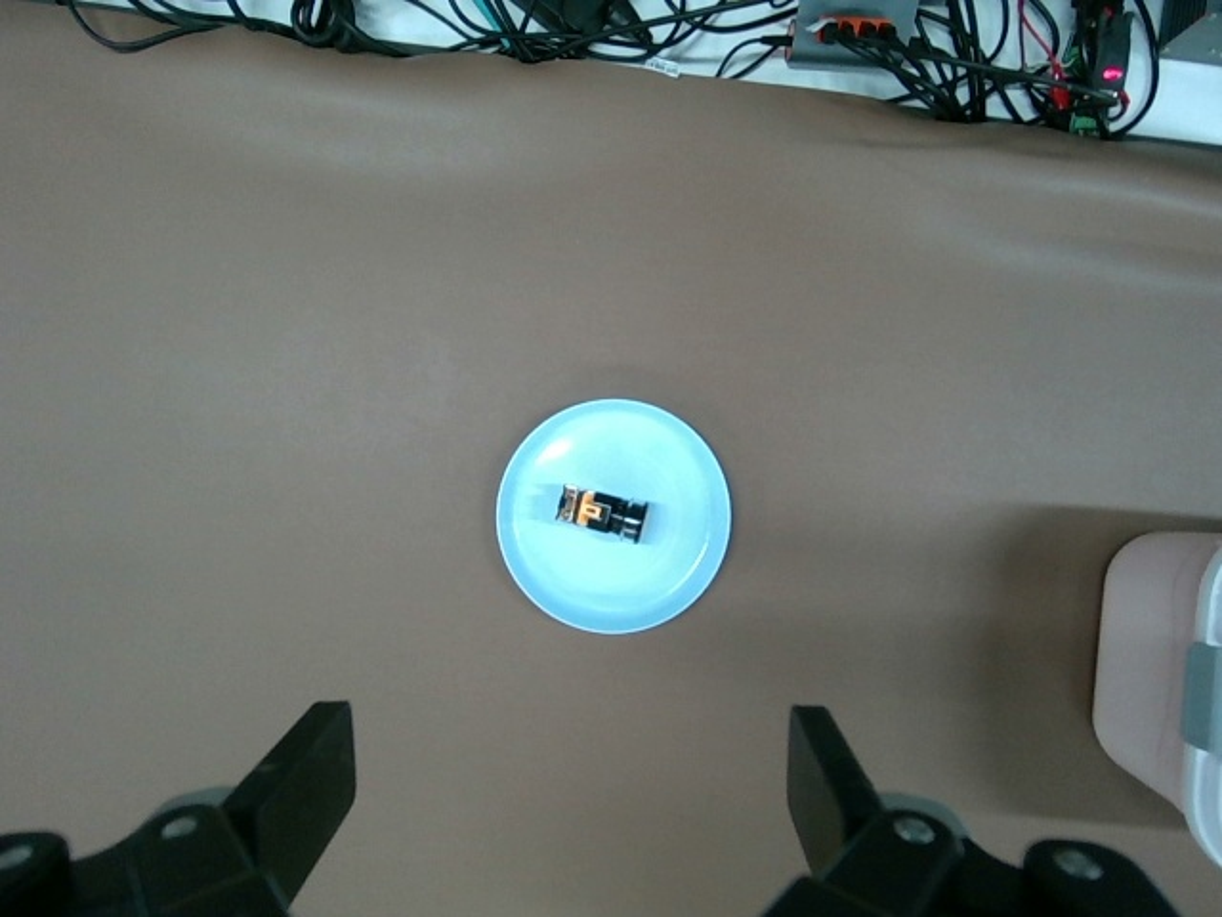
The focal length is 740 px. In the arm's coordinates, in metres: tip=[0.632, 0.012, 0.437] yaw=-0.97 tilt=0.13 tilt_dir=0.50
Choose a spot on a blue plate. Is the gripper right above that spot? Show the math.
Blue plate: pixel (604, 583)
Going straight down, the gripper lands at: (599, 563)
Error right in the picture ≈ 0.004 m
Error up in the picture ≈ -0.017 m
Picture right, in the arm's axes = (cos(yaw), sin(yaw)) = (cos(-0.97), sin(-0.97)) = (0.565, -0.825)
Picture up, in the arm's axes = (-sin(yaw), cos(yaw)) = (0.825, 0.565)
Move = error right * picture right + error up * picture up = 0.004 * (0.565, -0.825) + (-0.017) * (0.825, 0.565) = (-0.012, -0.013) m
Goal = tip + move = (0.632, 0.012) + (-0.012, -0.013) = (0.620, -0.001) m
Distance to move = sqrt((-0.012)^2 + (-0.013)^2) = 0.018 m
Lined up (within 0.02 m)? 0.018 < 0.02, so yes
